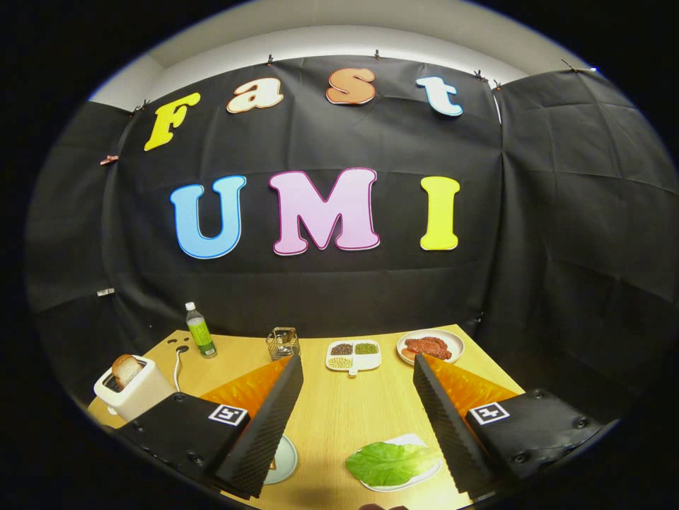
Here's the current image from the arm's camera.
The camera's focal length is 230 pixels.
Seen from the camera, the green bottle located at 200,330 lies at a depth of 609 mm.
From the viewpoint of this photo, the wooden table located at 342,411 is 398 mm away.
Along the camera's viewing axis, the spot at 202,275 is 790 mm out.
